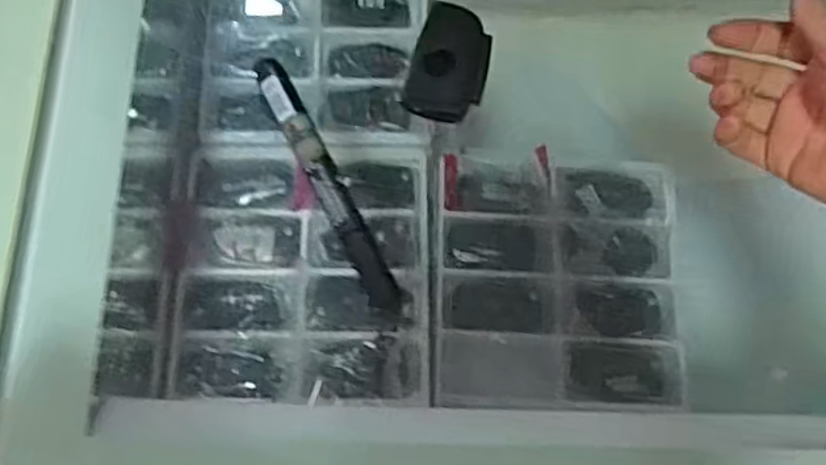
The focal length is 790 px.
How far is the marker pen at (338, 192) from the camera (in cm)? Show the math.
Edge pixels: (262, 58), (398, 321)
True span across the view: about 14.3 cm
Span in the image = sqrt((398 - 262)^2 + (321 - 58)^2) = 296 px
Distance from the camera = focal length * true span / span in the image = 790 * 14.3 / 296 = 38.2 cm
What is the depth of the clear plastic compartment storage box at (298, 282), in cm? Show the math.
Edge pixels: (183, 280), (426, 280)
True span across the view: about 16.9 cm
Span in the image = 426 - 183 = 243 px
Distance from the camera = focal length * true span / span in the image = 790 * 16.9 / 243 = 54.9 cm
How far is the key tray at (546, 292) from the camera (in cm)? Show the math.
Edge pixels: (544, 144), (542, 407)
True span across the view: about 19.3 cm
Span in the image = sqrt((544 - 542)^2 + (407 - 144)^2) = 263 px
Distance from the camera = focal length * true span / span in the image = 790 * 19.3 / 263 = 58.0 cm
